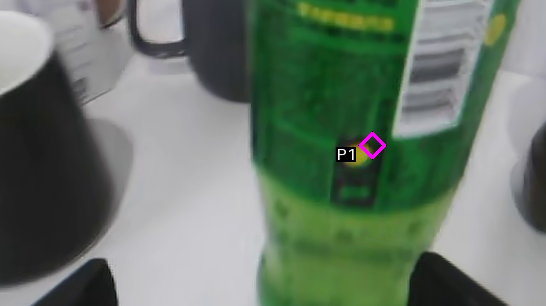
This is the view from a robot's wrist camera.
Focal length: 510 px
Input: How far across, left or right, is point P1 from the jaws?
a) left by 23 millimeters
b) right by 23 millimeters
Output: b)
